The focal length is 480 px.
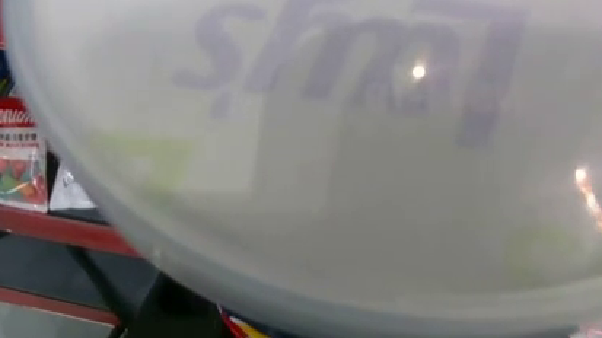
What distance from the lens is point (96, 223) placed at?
66.7 centimetres

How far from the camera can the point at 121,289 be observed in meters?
1.008

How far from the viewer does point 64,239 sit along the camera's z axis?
68.6 centimetres

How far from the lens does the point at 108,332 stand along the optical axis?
1.042 m

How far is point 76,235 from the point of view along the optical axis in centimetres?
68.0

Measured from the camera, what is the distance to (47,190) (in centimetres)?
67.2

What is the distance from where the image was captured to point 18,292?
1.014m

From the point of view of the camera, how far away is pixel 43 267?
103.0 centimetres

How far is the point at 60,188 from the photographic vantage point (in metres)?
0.669
